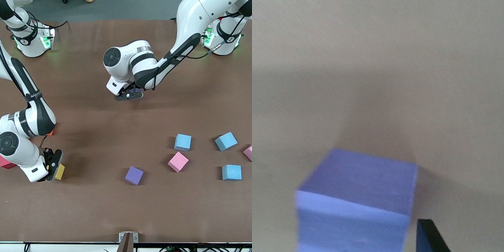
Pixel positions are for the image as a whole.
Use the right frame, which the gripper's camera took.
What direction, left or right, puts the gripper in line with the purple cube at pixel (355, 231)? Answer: right
